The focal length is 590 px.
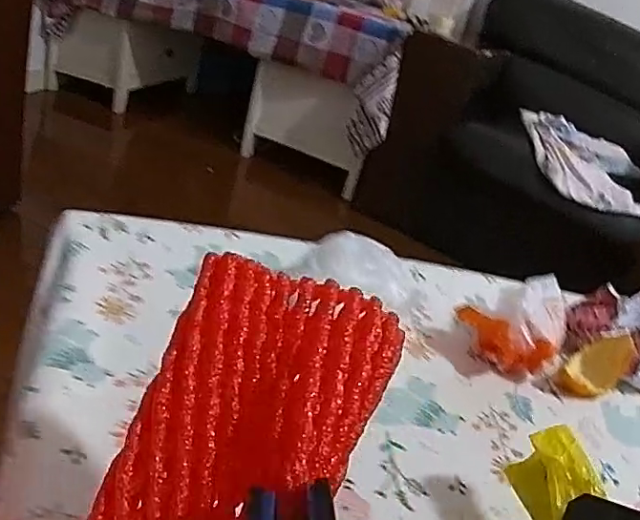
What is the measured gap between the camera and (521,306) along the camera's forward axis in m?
0.339

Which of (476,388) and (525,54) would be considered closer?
(476,388)

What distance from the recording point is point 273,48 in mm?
1600

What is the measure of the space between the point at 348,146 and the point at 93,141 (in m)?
0.770

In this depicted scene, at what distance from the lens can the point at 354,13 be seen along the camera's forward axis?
1476 millimetres

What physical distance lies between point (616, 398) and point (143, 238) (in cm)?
32.8

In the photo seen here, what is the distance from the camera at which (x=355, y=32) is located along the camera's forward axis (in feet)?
4.900

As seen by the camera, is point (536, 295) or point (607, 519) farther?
point (536, 295)

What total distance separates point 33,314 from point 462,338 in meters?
0.259

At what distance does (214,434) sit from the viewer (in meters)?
0.132

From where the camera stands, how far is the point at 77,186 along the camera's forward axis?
1436 millimetres

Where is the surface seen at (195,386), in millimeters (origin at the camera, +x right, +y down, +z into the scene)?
(-31, 31, 140)

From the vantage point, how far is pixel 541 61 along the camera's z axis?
1.741 meters

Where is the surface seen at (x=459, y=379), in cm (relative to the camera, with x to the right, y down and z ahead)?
(8.2, 6.8, 33.1)

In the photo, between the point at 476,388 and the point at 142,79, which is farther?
the point at 142,79

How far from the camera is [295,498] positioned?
0.117 m

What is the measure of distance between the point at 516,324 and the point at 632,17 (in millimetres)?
1919

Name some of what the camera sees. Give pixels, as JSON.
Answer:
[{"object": "red foam net sleeve", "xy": [248, 416]}]
